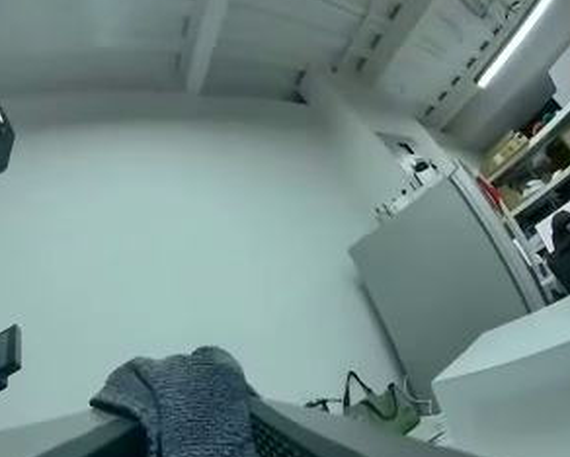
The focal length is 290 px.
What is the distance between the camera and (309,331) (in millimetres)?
1122

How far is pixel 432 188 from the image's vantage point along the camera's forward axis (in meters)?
1.028

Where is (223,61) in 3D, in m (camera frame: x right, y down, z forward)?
(-0.343, -1.056, 1.709)

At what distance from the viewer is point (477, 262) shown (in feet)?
3.041

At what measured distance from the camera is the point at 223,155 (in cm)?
145.0

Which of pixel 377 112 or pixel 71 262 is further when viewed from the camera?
pixel 377 112

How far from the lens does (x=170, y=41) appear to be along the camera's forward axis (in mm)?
1431

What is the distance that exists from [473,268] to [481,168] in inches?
108.55

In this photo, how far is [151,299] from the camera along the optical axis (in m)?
0.902

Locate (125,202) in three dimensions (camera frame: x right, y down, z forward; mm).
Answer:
(-626, -117, 1056)

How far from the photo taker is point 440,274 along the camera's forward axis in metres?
1.015

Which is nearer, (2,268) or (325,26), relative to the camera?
(2,268)

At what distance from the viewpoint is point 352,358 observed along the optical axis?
1139mm

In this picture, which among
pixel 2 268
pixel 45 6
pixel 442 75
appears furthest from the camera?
pixel 442 75

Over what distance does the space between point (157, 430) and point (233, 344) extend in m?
0.951

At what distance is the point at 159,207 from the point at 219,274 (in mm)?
372

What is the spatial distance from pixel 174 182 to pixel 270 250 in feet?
1.689

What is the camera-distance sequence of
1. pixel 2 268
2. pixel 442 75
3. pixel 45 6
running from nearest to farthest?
1. pixel 2 268
2. pixel 45 6
3. pixel 442 75

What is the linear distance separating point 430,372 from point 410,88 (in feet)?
8.892

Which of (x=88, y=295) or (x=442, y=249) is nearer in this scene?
(x=88, y=295)

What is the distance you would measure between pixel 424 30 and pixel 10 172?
2.983m

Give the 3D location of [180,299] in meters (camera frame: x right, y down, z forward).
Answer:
(-0.358, 0.248, 0.953)

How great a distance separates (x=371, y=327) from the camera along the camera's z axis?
1.269 metres
